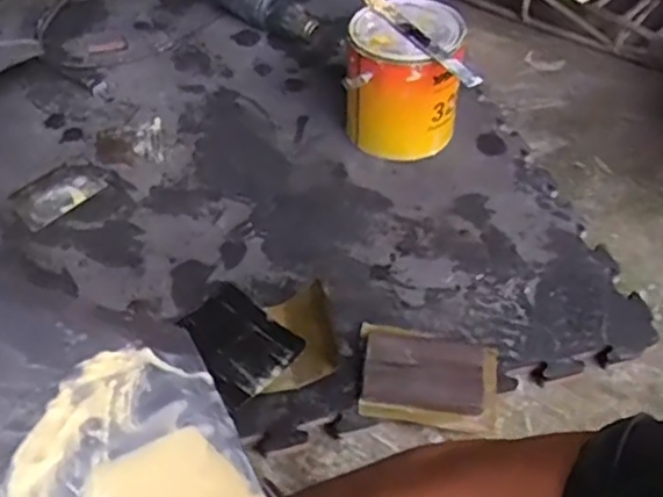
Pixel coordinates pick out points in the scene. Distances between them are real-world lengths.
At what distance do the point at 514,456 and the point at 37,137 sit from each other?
0.994 m

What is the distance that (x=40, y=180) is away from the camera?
42.35 inches

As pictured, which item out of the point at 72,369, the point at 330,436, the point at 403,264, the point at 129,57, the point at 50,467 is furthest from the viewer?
the point at 129,57

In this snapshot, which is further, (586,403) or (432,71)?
(432,71)

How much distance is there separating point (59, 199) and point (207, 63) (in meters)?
0.381

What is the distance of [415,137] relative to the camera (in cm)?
105.6

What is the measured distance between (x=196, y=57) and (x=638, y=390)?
2.842 feet

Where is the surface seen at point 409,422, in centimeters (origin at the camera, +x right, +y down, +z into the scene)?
(8.2, 18.5, 81.2)

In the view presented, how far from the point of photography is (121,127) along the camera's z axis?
115.0 cm

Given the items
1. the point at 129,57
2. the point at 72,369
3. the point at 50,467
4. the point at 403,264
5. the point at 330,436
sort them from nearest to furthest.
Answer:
the point at 50,467
the point at 72,369
the point at 330,436
the point at 403,264
the point at 129,57

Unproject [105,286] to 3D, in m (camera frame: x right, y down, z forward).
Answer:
(-0.283, 0.047, 0.925)

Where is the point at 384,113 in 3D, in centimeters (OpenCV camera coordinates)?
(7.3, -18.6, 103.7)

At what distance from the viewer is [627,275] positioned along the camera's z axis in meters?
0.969

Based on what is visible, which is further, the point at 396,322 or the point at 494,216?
the point at 494,216

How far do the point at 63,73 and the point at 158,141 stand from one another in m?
0.258

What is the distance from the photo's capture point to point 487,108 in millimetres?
1190

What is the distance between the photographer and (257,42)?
1.304 metres

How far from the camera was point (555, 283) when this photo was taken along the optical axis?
3.065 feet

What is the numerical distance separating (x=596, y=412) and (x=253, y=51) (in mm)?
801

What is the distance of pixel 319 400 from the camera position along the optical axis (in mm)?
815

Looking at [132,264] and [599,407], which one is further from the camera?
[132,264]

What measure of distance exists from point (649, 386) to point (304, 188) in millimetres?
494

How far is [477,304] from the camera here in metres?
0.913
